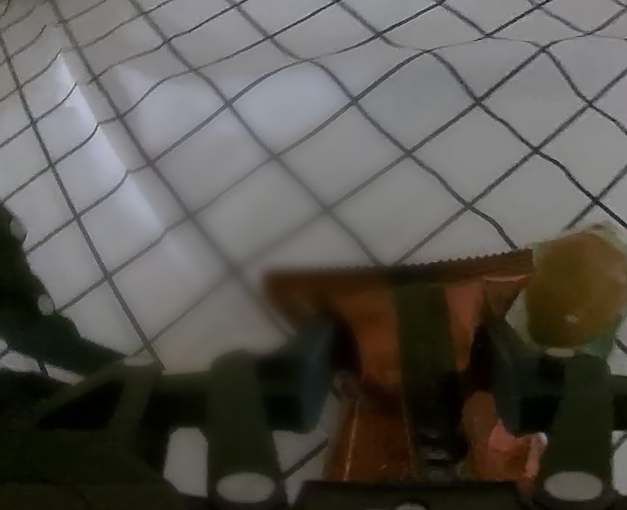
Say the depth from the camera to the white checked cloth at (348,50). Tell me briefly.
It's 28.2 centimeters away.
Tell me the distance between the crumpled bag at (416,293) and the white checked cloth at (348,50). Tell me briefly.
Roughly 19.2 centimeters.
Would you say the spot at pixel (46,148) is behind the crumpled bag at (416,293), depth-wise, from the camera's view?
yes
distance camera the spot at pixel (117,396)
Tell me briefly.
Approximately 8.8 centimeters.
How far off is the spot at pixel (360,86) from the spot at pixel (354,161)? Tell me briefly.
They're about 4.3 centimeters apart.
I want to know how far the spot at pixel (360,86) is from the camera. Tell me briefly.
Somewhere near 26.5 centimeters.
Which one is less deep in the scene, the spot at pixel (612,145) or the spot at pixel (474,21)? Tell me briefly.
The spot at pixel (612,145) sits closer.
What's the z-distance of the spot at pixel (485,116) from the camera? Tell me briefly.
Approximately 25.4 centimeters.
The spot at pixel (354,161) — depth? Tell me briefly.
Estimated at 24.9 centimeters.
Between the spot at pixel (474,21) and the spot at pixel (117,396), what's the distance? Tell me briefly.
28.2 centimeters
